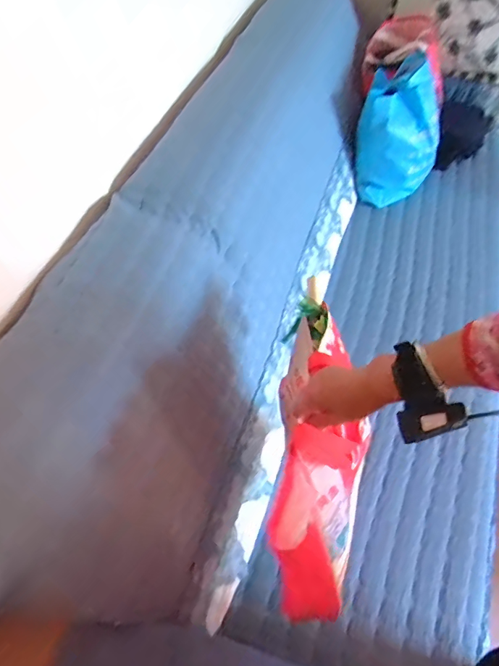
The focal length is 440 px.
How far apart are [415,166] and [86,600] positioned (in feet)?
3.314

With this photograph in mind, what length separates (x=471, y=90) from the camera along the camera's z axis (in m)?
0.941

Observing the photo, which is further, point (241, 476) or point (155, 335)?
point (241, 476)

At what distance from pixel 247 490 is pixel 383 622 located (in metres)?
0.321

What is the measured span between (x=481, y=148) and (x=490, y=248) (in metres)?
0.242

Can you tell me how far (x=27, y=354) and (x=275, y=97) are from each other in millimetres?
683

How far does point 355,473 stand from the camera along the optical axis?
713 mm

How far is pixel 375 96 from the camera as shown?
3.177ft

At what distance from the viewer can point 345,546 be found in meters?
0.665

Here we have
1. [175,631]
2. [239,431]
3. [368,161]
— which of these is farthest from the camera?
[368,161]

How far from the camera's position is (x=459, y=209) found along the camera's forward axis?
1028mm

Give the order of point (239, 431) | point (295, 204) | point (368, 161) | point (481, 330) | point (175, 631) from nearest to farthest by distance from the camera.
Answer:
point (481, 330)
point (175, 631)
point (239, 431)
point (295, 204)
point (368, 161)

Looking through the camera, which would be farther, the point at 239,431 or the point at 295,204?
the point at 295,204

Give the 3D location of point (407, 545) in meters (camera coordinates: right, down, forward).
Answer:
(0.293, 0.395, 0.828)

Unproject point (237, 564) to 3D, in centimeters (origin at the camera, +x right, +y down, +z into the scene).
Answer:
(-2.2, 41.4, 79.8)

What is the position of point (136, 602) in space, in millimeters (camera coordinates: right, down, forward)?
(-159, 378, 629)

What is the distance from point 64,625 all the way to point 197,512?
0.761 feet

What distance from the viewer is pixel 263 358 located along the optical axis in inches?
34.99

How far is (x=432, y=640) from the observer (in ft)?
2.474

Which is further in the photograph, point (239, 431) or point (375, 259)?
point (375, 259)

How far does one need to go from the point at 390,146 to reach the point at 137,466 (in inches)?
33.09

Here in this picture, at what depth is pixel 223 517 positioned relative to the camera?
790 mm

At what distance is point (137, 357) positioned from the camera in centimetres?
63.5
